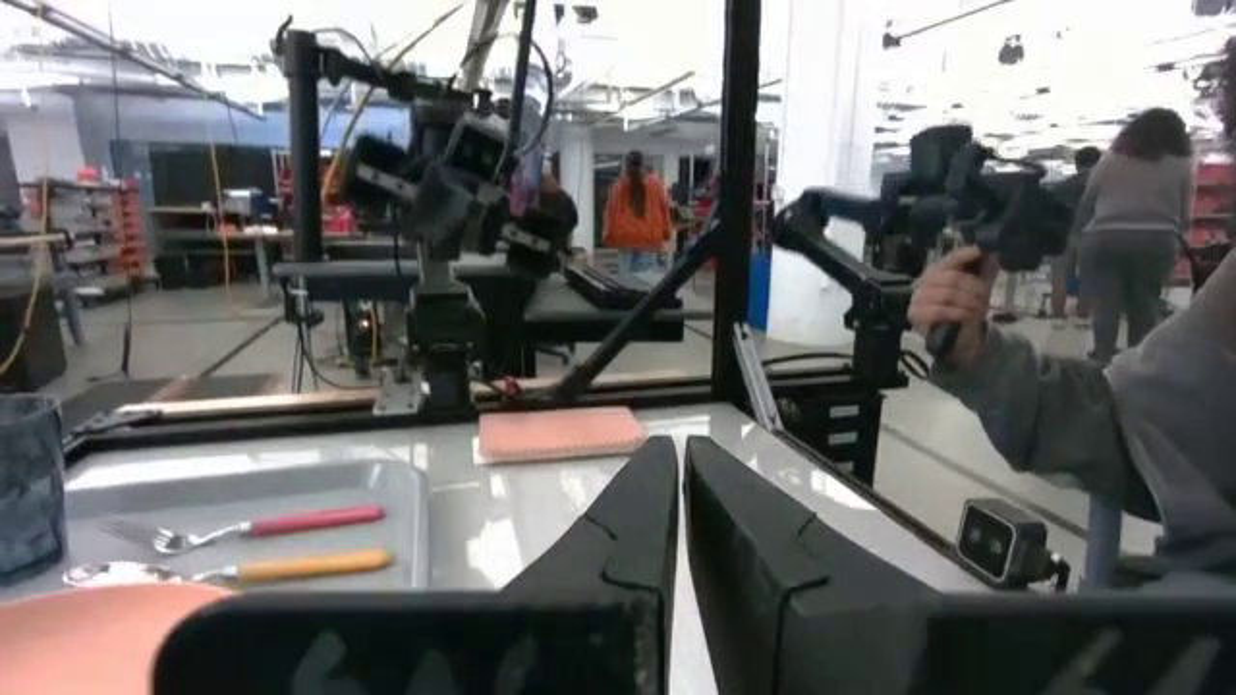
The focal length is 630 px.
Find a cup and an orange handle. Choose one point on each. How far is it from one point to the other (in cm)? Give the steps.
Cup: at (31, 450), depth ≈ 42.6 cm
Orange handle: at (340, 562), depth ≈ 43.6 cm
Gap in the image plane ≈ 22.3 cm
Depth gap = 43.6 - 42.6 = 1.0 cm
Distance = sqrt(gap in the image plane^2 + depth gap^2) = sqrt(22.3^2 + 1.0^2) = 22.3 cm
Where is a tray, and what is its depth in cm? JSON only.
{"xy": [196, 504], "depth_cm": 51.8}
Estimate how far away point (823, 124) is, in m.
3.540
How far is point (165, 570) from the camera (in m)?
0.431
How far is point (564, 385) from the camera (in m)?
0.763
